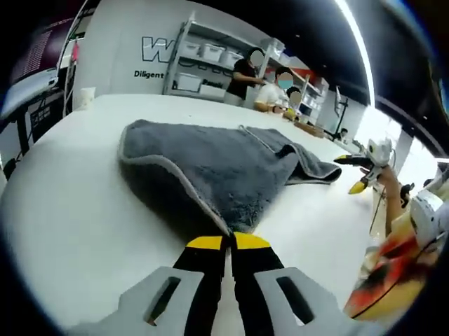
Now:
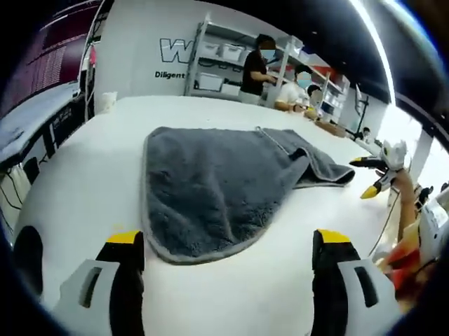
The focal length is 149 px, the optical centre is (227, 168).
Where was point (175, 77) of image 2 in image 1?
[153, 77]
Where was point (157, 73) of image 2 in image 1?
[136, 72]
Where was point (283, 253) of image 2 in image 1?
[283, 251]
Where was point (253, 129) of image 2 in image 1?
[236, 128]
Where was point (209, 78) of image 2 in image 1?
[188, 78]
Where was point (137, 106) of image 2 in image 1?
[115, 103]
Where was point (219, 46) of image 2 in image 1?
[200, 46]
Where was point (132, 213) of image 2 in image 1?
[109, 213]
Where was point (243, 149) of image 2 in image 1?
[227, 145]
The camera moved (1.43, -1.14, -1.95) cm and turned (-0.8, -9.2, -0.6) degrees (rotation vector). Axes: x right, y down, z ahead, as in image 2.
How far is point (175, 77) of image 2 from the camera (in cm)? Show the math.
Same point in image 1: (153, 77)
Lens distortion: too large to triangulate
Depth by eye ≈ 214.0 cm
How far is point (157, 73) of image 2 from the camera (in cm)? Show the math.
Same point in image 1: (136, 72)
Lens distortion: too large to triangulate
Depth by eye ≈ 195.7 cm
